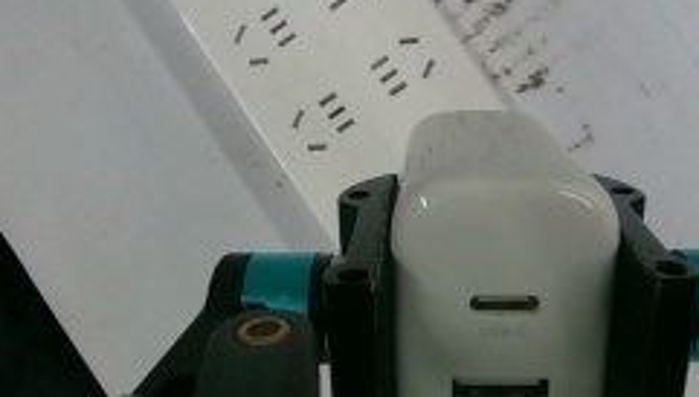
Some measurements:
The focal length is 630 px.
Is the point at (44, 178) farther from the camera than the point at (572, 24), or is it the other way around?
the point at (44, 178)

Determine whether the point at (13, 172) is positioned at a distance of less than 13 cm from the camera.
no

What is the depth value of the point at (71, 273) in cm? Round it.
about 30 cm

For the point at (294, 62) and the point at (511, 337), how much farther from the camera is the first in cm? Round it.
about 17 cm

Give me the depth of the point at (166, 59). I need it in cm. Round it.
about 30 cm

